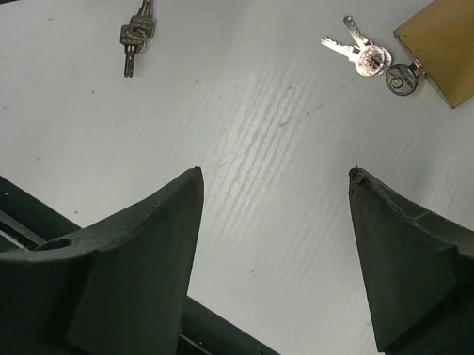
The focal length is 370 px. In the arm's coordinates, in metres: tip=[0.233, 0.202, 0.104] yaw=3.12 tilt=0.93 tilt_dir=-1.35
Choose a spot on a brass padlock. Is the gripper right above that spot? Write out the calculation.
Brass padlock: at (459, 45)
Where the gripper would land: (320, 159)
Offset right in the image ≈ 0.081 m
Offset up in the image ≈ 0.066 m
Image right, in the arm's axes = (cos(yaw), sin(yaw)) = (cos(3.12), sin(3.12)) = (-1.000, 0.022)
Image up, in the arm's axes = (-sin(yaw), cos(yaw)) = (-0.022, -1.000)
Move = offset right × image right + offset up × image up = 0.081 × (-1.000, 0.022) + 0.066 × (-0.022, -1.000) = (-0.082, -0.064) m
New position = tip + move = (0.233, 0.202) + (-0.082, -0.064) = (0.151, 0.138) m
Distance to move = √((-0.082)² + (-0.064)²) = 0.104 m
Lined up (within 0.02 m)? 0.104 ≥ 0.02, so no
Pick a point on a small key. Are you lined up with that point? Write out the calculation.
Small key: at (371, 59)
Where the gripper would land: (320, 159)
Offset right in the image ≈ 0.033 m
Offset up in the image ≈ 0.063 m
Image right, in the arm's axes = (cos(yaw), sin(yaw)) = (cos(3.12), sin(3.12)) = (-1.000, 0.022)
Image up, in the arm's axes = (-sin(yaw), cos(yaw)) = (-0.022, -1.000)
Move = offset right × image right + offset up × image up = 0.033 × (-1.000, 0.022) + 0.063 × (-0.022, -1.000) = (-0.034, -0.062) m
New position = tip + move = (0.233, 0.202) + (-0.034, -0.062) = (0.199, 0.140) m
Distance to move = √((-0.034)² + (-0.062)²) = 0.071 m
Lined up (within 0.02 m)? 0.071 ≥ 0.02, so no
